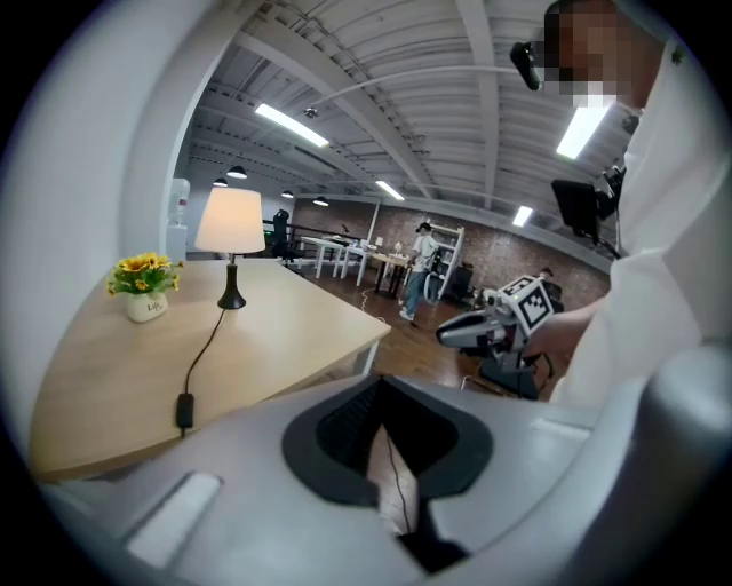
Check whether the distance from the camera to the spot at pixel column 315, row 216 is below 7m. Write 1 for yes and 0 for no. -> 1
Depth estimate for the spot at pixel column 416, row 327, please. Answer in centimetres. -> roughly 251.6cm
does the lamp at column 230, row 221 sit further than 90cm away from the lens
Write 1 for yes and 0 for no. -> 0
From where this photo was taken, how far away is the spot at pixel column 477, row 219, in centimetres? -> roughly 406.2cm
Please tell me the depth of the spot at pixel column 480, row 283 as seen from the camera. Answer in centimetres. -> roughly 430.3cm
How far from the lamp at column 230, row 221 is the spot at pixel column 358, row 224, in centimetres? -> roughly 485.6cm
